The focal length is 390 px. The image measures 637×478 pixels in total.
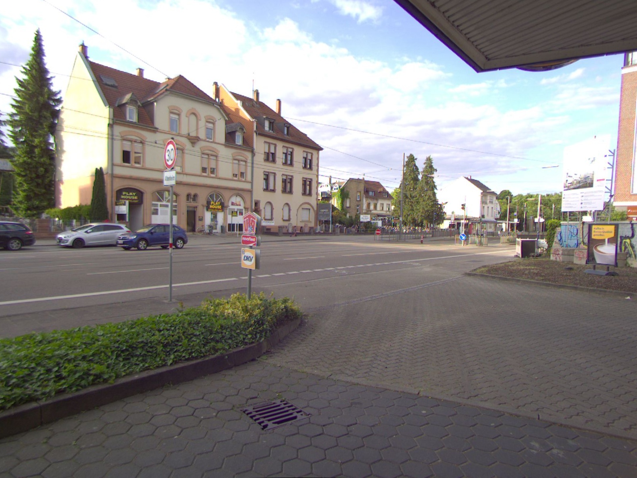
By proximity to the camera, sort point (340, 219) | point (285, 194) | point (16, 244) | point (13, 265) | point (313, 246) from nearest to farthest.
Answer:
point (13, 265) → point (16, 244) → point (313, 246) → point (285, 194) → point (340, 219)

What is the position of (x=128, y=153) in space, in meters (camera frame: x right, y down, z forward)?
(-16.48, -7.09, 33.27)

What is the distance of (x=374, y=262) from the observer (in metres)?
17.6

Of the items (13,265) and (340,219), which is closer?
(13,265)

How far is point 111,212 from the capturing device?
106ft

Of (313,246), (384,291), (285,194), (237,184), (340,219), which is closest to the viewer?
(384,291)

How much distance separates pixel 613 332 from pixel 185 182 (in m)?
36.6

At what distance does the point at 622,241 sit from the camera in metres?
17.1

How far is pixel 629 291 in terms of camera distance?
9.11 metres

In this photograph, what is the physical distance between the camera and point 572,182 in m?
18.9

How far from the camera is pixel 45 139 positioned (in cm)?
3770

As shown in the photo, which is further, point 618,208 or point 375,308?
point 618,208

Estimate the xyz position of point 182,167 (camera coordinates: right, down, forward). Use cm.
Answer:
(-1316, -664, 3735)

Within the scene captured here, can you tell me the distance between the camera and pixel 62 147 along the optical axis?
3737 cm

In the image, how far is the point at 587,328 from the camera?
6.31m

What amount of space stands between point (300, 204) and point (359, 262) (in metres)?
34.5

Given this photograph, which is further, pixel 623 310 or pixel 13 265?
pixel 13 265

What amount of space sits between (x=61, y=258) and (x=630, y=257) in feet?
75.2

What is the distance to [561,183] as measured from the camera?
779 inches

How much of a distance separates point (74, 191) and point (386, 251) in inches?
1177

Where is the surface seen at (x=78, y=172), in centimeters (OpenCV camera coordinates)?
(-2205, -585, 3509)

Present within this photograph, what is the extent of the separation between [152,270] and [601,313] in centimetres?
1194

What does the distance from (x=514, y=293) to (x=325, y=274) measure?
19.8ft
